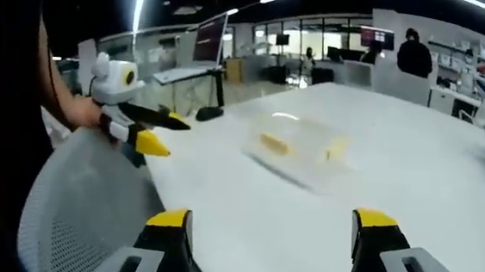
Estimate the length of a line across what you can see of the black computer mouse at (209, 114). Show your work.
True size: about 9.0 cm
Endpoints: (196, 114), (222, 114)
Size in the image = 222 - 196 = 26 px
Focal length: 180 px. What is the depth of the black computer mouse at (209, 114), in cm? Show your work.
Distance from the camera = focal length * true size / size in the image = 180 * 9.0 / 26 = 62.3 cm
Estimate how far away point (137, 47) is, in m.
3.86
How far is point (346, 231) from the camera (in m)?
0.21
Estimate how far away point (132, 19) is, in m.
3.29
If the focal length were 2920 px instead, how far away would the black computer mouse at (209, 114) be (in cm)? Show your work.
Distance from the camera = focal length * true size / size in the image = 2920 * 9.0 / 26 = 1010.8 cm
